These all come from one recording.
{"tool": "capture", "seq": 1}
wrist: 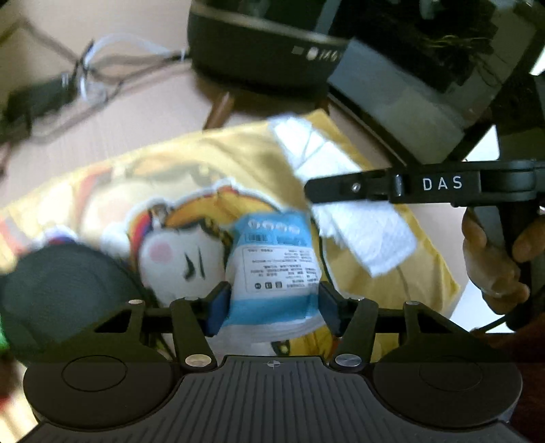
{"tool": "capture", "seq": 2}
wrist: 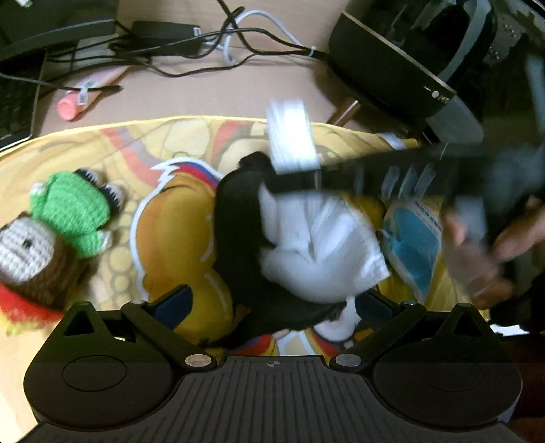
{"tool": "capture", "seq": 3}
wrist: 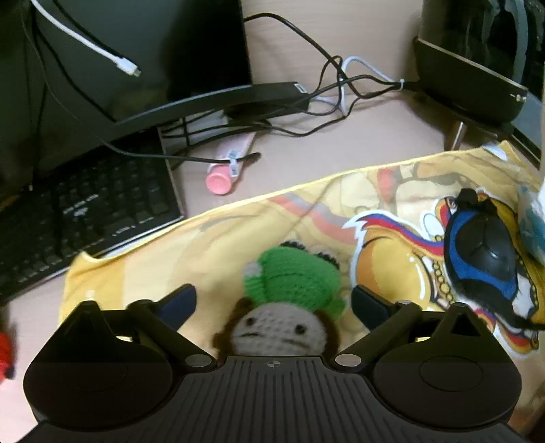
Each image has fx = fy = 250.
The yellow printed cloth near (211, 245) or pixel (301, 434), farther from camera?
yellow printed cloth near (211, 245)

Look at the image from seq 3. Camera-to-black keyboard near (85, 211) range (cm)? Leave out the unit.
21.7

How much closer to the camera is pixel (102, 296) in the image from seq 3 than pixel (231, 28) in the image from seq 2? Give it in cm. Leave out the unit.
5.8

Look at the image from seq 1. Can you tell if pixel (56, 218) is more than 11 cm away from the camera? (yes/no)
yes

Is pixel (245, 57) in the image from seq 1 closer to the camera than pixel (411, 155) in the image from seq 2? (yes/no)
no

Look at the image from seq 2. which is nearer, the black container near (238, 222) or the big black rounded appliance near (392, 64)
black container

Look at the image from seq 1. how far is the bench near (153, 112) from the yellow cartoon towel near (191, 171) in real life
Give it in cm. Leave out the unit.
12.5

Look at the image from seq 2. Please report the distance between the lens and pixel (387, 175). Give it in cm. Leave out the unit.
9.6

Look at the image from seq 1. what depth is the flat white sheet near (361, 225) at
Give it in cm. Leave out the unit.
16.1

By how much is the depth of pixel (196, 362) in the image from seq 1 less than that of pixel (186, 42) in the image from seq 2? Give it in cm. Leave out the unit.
18.7

